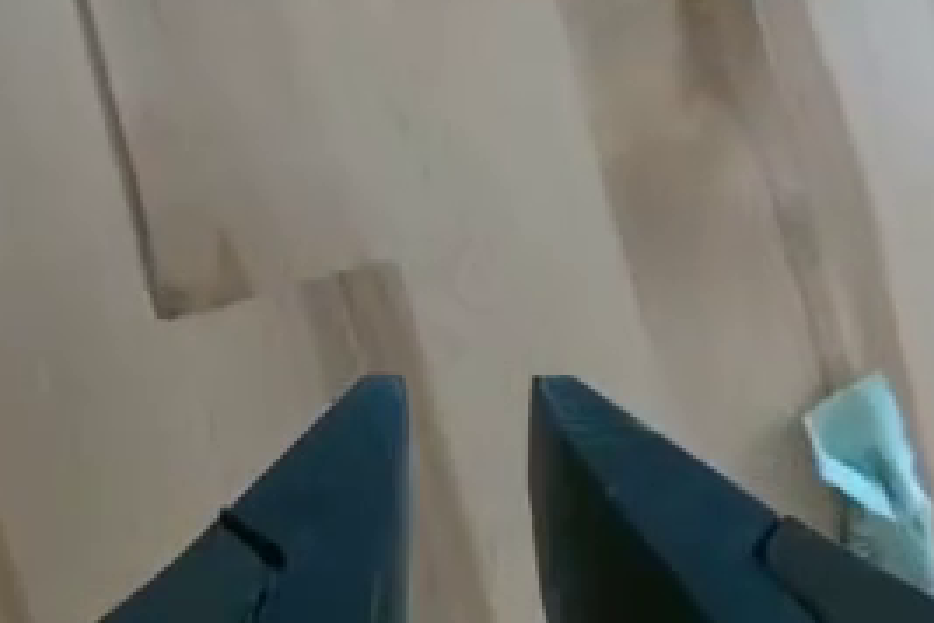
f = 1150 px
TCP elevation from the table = 0.09 meters.
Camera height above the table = 0.19 meters.
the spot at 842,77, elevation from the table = 0.00 meters.
